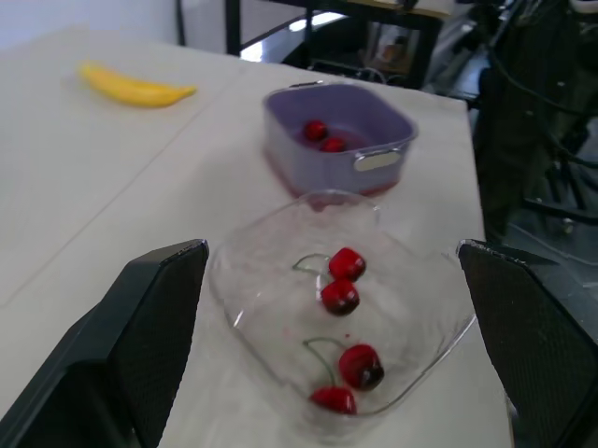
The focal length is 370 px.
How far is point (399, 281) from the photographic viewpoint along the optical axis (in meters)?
0.341

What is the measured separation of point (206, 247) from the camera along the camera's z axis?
0.100 metres

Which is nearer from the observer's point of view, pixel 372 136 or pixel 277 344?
pixel 277 344

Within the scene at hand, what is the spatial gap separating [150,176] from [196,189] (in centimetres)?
5.9

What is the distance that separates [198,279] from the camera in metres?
0.093

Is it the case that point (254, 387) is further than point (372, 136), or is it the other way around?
point (372, 136)

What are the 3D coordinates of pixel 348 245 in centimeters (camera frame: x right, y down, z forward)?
(4.8, 2.0, 36.4)

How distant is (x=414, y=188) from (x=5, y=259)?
424 millimetres

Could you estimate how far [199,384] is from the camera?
0.828 ft

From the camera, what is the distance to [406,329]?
30.5cm

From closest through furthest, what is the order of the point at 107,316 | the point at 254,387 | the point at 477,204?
the point at 107,316
the point at 254,387
the point at 477,204

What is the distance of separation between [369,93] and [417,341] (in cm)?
31.3

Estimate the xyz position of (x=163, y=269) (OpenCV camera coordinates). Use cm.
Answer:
(-2.7, 0.9, 7.4)

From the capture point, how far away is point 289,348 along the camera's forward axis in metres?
0.282

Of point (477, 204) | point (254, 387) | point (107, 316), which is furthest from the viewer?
point (477, 204)

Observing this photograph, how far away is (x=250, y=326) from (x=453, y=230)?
0.245 m

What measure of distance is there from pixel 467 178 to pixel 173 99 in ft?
1.410

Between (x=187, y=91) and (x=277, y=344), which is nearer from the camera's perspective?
(x=277, y=344)

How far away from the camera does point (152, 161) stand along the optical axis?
43.8cm

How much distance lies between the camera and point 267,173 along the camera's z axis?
1.436 feet

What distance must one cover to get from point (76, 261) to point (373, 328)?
0.868 ft

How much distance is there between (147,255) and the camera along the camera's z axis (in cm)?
8.3

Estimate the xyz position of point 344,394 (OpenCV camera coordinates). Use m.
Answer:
(0.029, 0.113, 0.242)
